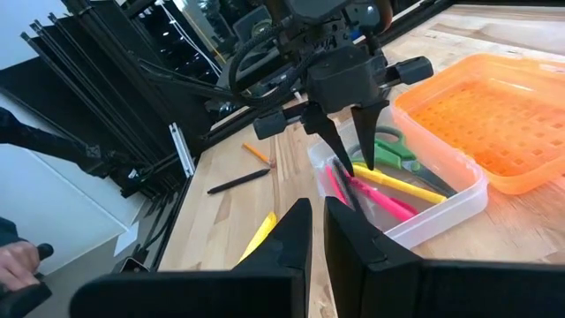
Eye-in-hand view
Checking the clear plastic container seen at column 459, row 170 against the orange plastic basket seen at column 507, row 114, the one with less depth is the clear plastic container.
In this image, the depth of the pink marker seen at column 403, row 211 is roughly 274 millimetres.
